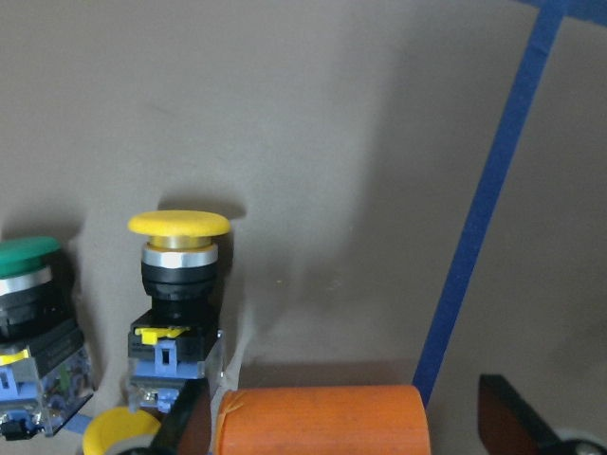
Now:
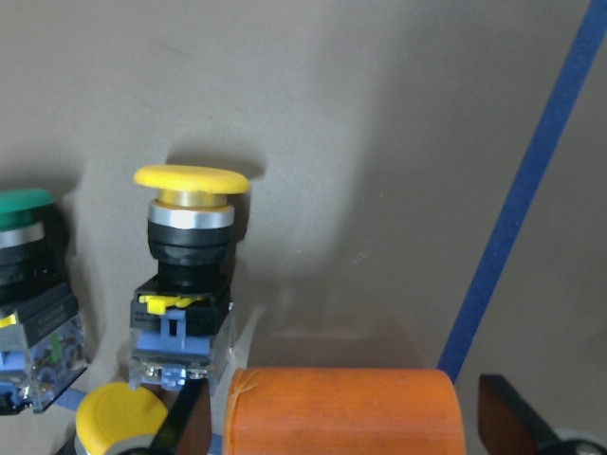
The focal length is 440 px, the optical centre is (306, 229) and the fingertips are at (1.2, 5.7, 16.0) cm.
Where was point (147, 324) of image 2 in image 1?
[143, 354]
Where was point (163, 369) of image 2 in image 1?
[159, 393]
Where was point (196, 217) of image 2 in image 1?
[183, 257]
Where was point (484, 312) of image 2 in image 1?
[452, 329]
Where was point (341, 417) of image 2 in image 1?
[318, 431]
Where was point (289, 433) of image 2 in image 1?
[272, 447]
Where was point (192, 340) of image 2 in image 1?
[182, 367]
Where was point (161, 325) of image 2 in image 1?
[155, 354]
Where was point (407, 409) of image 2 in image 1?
[378, 422]
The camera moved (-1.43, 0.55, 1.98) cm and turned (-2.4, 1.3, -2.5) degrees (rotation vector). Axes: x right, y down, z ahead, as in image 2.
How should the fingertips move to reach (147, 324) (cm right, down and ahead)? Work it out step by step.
In image 1: (143, 354)
Lens distortion: small
Without the rotation = (143, 354) rotated by (2.4, -1.3, 2.5) degrees = (128, 328)
Shift in x = 128 - 147 = -19 px
Pixels from centre = 128 - 306 = -178 px
Depth = (focal length * move right - pixels from centre * move ahead) / shift = (440 * (-1.43) - (-178) * 1.98) / (-19) = (-629.2 - (-352.44)) / (-19) = -276.76 / (-19) = 14.6 cm
Right of the camera = (x - centre x) * depth / focal length = (147 - 306) * 14.6 / 440 = -5.3 cm
Down from the camera = (y - centre y) * depth / focal length = (324 - 229) * 14.6 / 440 = 3.2 cm
From the fingertips = (right, down, depth) - fingertips = (-5.3, 3.2, 14.6) - (1.2, 5.7, 16.0) = (-6.5, -2.5, -1.4) cm
Would the fingertips close on that exact spot? no
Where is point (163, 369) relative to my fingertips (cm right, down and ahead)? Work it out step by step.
In image 1: (159, 393)
Lens distortion: small
Without the rotation = (159, 393) rotated by (2.4, -1.3, 2.5) degrees = (143, 367)
Shift in x = 143 - 163 = -20 px
Pixels from centre = 143 - 306 = -163 px
Depth = (focal length * move right - pixels from centre * move ahead) / shift = (440 * (-1.43) - (-163) * 1.98) / (-20) = (-629.2 - (-322.74)) / (-20) = -306.46 / (-20) = 15.3 cm
Right of the camera = (x - centre x) * depth / focal length = (163 - 306) * 15.3 / 440 = -5.0 cm
Down from the camera = (y - centre y) * depth / focal length = (369 - 229) * 15.3 / 440 = 4.9 cm
From the fingertips = (right, down, depth) - fingertips = (-5.0, 4.9, 15.3) - (1.2, 5.7, 16.0) = (-6.2, -0.8, -0.7) cm
Would the fingertips close on that exact spot? no
